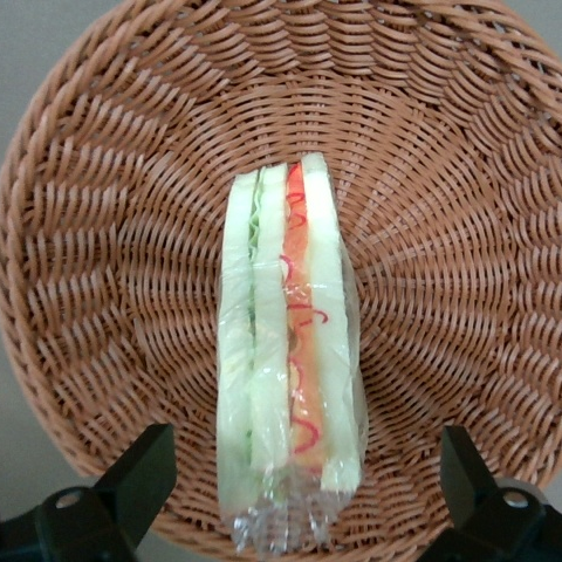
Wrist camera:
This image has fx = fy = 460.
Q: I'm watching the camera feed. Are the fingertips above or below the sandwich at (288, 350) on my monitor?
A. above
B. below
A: B. below
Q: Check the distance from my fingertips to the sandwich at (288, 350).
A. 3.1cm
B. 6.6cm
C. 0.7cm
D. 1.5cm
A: A. 3.1cm
